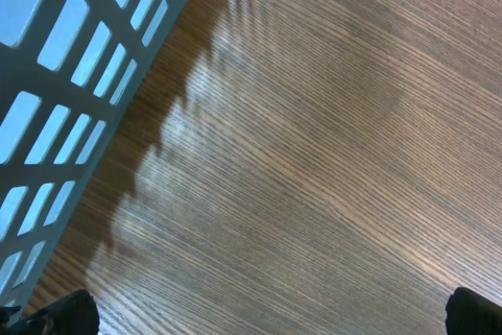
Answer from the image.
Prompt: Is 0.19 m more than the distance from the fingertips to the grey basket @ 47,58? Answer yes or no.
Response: yes

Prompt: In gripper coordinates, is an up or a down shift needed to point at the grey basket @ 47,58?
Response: up

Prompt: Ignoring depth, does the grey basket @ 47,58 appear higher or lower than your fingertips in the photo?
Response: higher

